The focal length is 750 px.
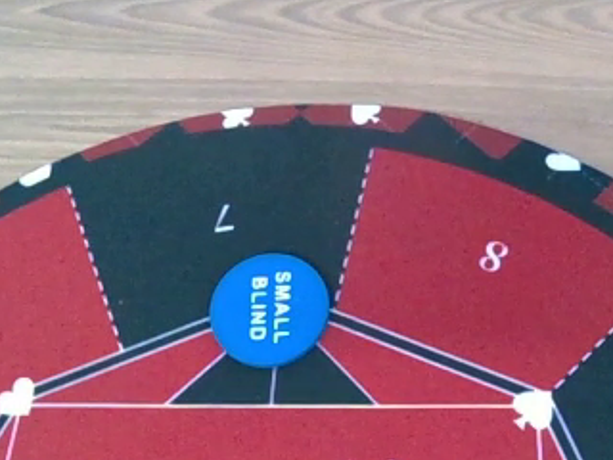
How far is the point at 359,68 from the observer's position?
36.2 cm

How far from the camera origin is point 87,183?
0.355m

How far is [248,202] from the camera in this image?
0.334 meters

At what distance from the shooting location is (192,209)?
337 millimetres

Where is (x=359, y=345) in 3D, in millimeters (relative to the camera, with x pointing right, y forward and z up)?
(21, 293, -46)

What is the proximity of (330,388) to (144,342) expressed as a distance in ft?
0.262

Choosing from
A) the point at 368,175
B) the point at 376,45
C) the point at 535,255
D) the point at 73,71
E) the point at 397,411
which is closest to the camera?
the point at 397,411

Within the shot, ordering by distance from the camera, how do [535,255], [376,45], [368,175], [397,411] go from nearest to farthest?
[397,411], [535,255], [368,175], [376,45]

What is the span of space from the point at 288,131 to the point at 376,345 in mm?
113

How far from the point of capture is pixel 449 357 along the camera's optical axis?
0.284m

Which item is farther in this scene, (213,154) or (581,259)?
(213,154)

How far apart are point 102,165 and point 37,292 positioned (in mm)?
66

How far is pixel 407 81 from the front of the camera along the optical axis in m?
0.354

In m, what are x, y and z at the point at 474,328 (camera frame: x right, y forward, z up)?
(0.066, 0.287, -0.039)

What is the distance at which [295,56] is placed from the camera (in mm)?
372

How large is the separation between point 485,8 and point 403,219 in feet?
0.408

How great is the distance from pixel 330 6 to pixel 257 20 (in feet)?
0.122

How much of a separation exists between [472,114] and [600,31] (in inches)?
3.02

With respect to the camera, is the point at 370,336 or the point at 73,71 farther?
the point at 73,71

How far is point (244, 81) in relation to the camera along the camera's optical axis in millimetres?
370

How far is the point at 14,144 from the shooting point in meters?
0.376

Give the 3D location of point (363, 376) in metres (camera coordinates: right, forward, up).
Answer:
(0.022, 0.286, -0.057)

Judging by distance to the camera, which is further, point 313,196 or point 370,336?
point 313,196
